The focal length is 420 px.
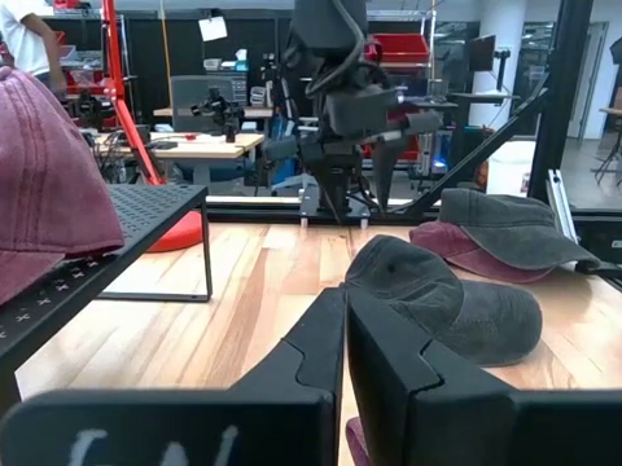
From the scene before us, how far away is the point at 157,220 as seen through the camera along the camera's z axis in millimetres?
348

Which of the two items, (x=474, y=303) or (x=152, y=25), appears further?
(x=152, y=25)

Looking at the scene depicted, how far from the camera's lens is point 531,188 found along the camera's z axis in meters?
0.738

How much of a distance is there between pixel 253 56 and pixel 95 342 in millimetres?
4431

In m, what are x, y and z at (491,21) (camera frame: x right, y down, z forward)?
(1.839, -2.155, 4.264)

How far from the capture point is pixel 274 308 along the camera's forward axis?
483 millimetres

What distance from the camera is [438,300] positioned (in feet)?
1.351

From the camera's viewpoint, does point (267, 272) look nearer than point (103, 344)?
No

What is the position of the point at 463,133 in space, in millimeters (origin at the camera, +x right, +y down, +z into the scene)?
(1475, -959, 4071)

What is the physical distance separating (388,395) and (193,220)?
657 millimetres

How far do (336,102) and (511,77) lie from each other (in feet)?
15.096

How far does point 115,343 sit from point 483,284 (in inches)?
15.22

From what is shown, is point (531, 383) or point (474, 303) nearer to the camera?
point (531, 383)

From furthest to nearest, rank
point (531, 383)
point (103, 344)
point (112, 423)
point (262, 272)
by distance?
point (262, 272), point (103, 344), point (531, 383), point (112, 423)

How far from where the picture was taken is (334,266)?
59.7 cm

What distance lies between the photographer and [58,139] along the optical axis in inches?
9.91

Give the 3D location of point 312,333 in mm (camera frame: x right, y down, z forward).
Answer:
(0, 19, 78)

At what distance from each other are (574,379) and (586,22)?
55.5cm

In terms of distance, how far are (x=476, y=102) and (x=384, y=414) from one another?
4322 millimetres

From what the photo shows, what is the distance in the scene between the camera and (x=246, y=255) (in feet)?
2.067

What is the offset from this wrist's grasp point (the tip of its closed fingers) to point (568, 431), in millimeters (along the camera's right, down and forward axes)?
(12, -4, -75)

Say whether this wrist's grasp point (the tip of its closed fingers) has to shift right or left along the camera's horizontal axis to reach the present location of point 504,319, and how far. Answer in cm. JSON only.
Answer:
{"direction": "right", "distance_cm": 18.0}

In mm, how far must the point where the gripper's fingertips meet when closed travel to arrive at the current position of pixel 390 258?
358

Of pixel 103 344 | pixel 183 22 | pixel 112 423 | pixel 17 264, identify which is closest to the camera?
pixel 112 423

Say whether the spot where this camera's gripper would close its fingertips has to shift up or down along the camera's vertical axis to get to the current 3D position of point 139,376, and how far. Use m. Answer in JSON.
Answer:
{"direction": "down", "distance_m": 0.107}

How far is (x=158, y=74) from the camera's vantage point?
4398 mm

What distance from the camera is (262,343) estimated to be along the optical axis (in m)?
0.419
